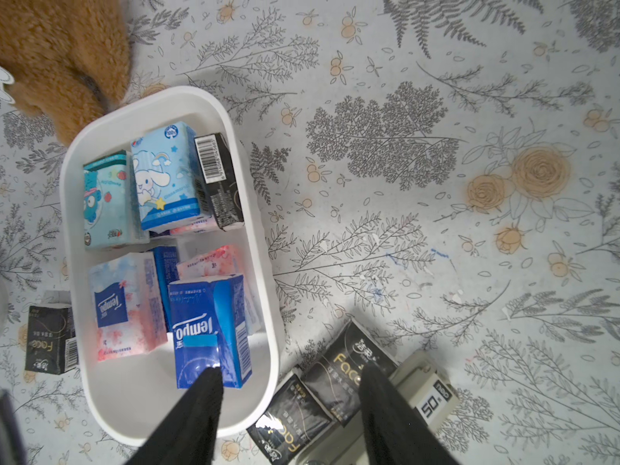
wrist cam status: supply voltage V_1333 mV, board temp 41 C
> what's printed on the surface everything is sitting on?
line-drawn leaves and flowers
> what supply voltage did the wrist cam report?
V_1333 mV
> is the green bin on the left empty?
no, and the bin is white, with small packs in it
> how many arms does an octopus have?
An octopus has eight arms.
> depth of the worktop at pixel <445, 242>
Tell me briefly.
Looking through the camera, the worktop at pixel <445, 242> is about 0.225 m away.
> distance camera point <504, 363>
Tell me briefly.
Point <504, 363> lies at roughly 0.213 m from the camera.
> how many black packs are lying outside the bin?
three
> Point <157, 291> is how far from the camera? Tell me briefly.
Relative to the camera, point <157, 291> sits at a depth of 0.214 m.
